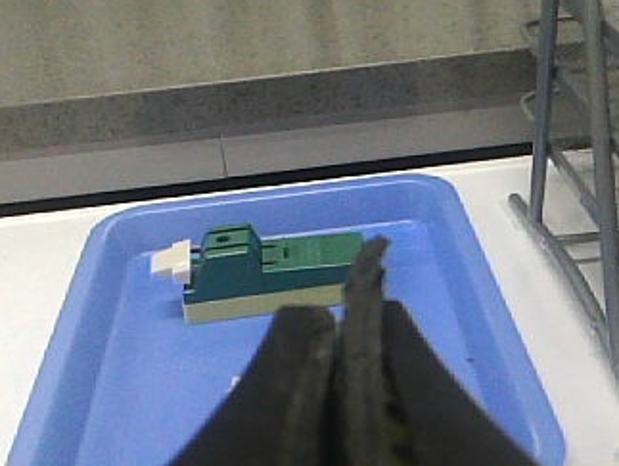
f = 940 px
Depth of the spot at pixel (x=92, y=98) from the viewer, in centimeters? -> I'd estimate 72.9 centimeters.
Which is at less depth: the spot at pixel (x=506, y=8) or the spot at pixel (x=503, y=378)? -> The spot at pixel (x=503, y=378), it seems.
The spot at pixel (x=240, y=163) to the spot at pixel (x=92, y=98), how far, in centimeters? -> My estimate is 12.9 centimeters.
